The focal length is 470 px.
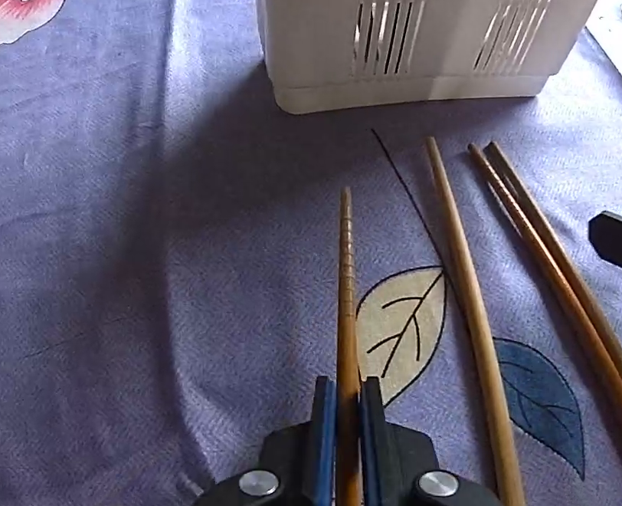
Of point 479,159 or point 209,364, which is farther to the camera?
point 479,159

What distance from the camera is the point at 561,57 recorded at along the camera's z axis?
0.178 meters

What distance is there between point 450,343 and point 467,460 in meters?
0.039

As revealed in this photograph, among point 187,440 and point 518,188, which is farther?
point 518,188

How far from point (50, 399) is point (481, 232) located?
0.163 meters

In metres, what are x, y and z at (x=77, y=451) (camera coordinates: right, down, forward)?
(-0.076, 0.062, 0.128)

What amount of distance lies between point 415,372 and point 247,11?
0.652 feet

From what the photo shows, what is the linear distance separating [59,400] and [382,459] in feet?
0.358

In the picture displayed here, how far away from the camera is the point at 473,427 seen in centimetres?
13.4

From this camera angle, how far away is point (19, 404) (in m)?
0.133

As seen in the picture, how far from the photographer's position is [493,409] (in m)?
0.134

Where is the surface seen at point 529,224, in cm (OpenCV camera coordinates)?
(8.2, -1.2, 16.5)

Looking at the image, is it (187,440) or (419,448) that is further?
(187,440)

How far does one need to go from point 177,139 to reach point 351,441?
0.445 feet

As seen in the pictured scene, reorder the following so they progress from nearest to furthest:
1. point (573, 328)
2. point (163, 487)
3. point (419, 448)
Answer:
point (419, 448)
point (163, 487)
point (573, 328)

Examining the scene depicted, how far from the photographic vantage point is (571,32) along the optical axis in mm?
163

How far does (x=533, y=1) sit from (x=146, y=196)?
6.49 inches

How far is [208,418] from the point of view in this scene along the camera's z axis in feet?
0.441

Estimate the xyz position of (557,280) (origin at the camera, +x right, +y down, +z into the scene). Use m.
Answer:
(0.089, 0.009, 0.155)

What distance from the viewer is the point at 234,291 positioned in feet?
0.505

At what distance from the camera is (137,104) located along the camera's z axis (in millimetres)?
194

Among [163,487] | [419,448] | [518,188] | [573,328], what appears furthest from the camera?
[518,188]

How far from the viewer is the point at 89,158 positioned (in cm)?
18.1
